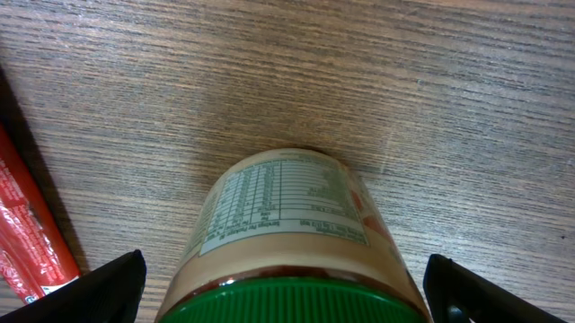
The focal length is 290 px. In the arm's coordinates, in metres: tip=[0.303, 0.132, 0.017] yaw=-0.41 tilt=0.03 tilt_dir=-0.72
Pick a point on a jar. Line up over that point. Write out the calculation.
Jar: at (292, 259)
Where the gripper would land: (282, 215)
Gap right in the image ≈ 0.001 m
Gap up in the image ≈ 0.027 m (as if seen from straight overhead; perspective puts the point's pixel below the landing spot)
Image right, in the arm's axes = (cos(yaw), sin(yaw)) = (cos(-0.41), sin(-0.41)) = (0.917, -0.399)
Image up, in the arm's axes = (-sin(yaw), cos(yaw)) = (0.399, 0.917)
Move = gap right · image right + gap up · image up = 0.001 · (0.917, -0.399) + 0.027 · (0.399, 0.917) = (0.012, 0.024) m
New position = tip + move = (0.303, 0.132) + (0.012, 0.024) = (0.315, 0.156) m
Length of the move = √(0.012² + 0.024²) = 0.027 m
Lined up before moving (within 0.02 m)? 0.027 ≥ 0.02, so no
